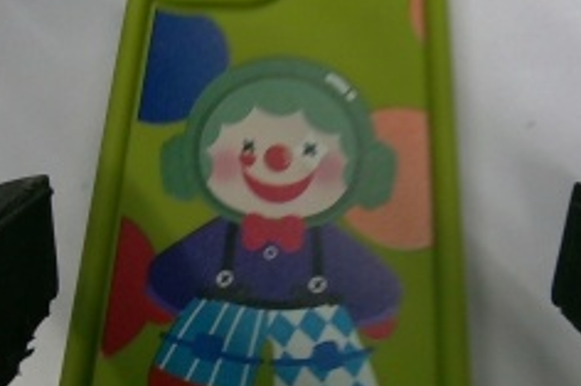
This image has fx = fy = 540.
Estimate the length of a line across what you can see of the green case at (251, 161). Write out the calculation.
True span: about 7.4 cm
Edges: (99, 161), (453, 163)
Apparent span = sqrt((453 - 99)^2 + (163 - 161)^2) = 354 px
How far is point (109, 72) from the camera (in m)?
0.136
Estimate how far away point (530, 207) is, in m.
0.115
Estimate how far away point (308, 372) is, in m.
0.098
